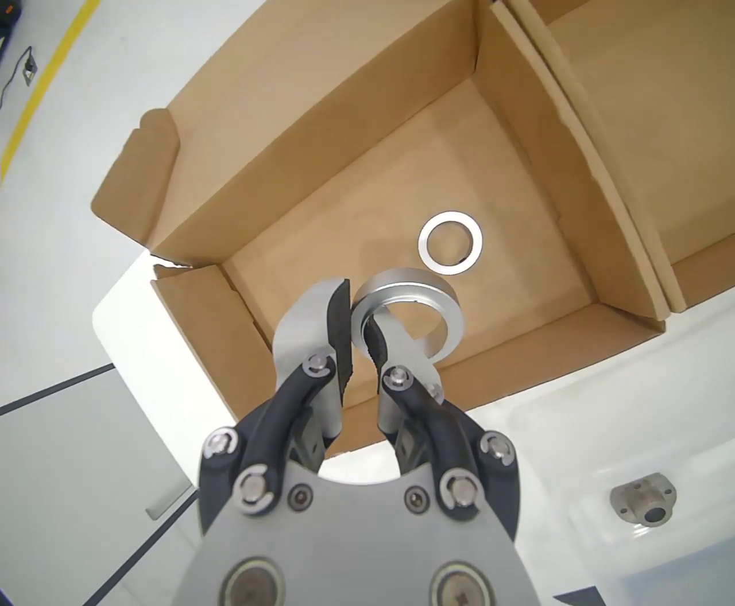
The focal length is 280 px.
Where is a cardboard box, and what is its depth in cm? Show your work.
Pixel: (305, 158)
Edge pixels: (180, 330), (569, 105)
Span in pixels = sqrt((569 - 180)**2 + (330 - 105)**2) = 449 px
Real span ~ 32.2 cm
Depth = focal length * real span / span in pixels = 280 * 32.2 / 449 = 20.1 cm
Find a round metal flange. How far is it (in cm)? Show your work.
Pixel: (471, 226)
Edge pixels: (418, 243), (482, 243)
Span in pixels = 482 - 418 = 64 px
Real span ~ 5.0 cm
Depth = focal length * real span / span in pixels = 280 * 5.0 / 64 = 21.9 cm
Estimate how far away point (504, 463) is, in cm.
7.0
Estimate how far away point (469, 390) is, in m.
0.206
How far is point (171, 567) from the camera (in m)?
0.471
